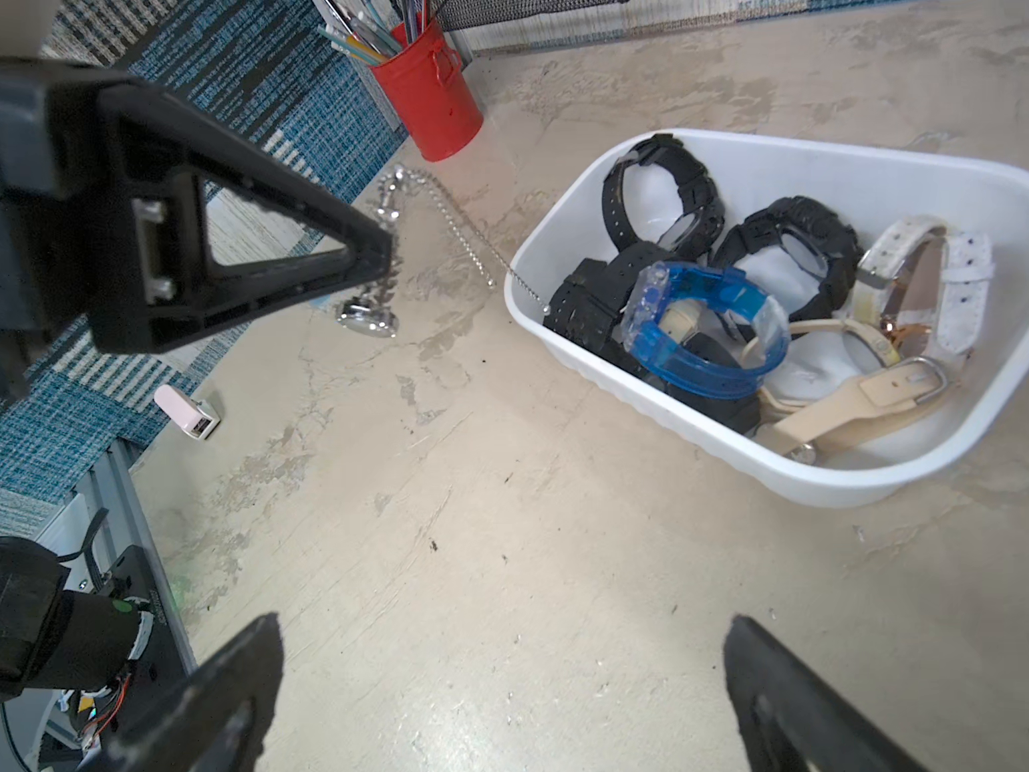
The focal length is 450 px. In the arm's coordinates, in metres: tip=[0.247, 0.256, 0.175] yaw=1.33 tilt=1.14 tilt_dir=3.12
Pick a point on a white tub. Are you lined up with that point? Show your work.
White tub: at (879, 185)
Where the gripper would land if lowered vertically: (654, 702)
Offset right in the image ≈ 0.164 m
Offset up in the image ≈ 0.206 m
Image right, in the arm's axes = (cos(yaw), sin(yaw)) = (cos(1.33), sin(1.33)) = (0.238, 0.971)
Image up, in the arm's axes = (-sin(yaw), cos(yaw)) = (-0.971, 0.238)
Move = offset right × image right + offset up × image up = 0.164 × (0.238, 0.971) + 0.206 × (-0.971, 0.238) = (-0.161, 0.208) m
Target = tip + move = (0.247, 0.256) + (-0.161, 0.208) = (0.086, 0.464) m
Distance to move = √((-0.161)² + 0.208²) = 0.263 m
Lined up (within 0.02 m)? 0.263 ≥ 0.02, so no
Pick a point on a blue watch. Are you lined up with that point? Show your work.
Blue watch: at (669, 283)
Where the gripper would land if lowered vertically: (654, 702)
Offset right in the image ≈ 0.053 m
Offset up in the image ≈ 0.163 m
Image right, in the arm's axes = (cos(yaw), sin(yaw)) = (cos(1.33), sin(1.33)) = (0.238, 0.971)
Image up, in the arm's axes = (-sin(yaw), cos(yaw)) = (-0.971, 0.238)
Move = offset right × image right + offset up × image up = 0.053 × (0.238, 0.971) + 0.163 × (-0.971, 0.238) = (-0.146, 0.090) m
Target = tip + move = (0.247, 0.256) + (-0.146, 0.090) = (0.101, 0.346) m
Distance to move = √((-0.146)² + 0.090²) = 0.172 m
Lined up (within 0.02 m)? 0.172 ≥ 0.02, so no
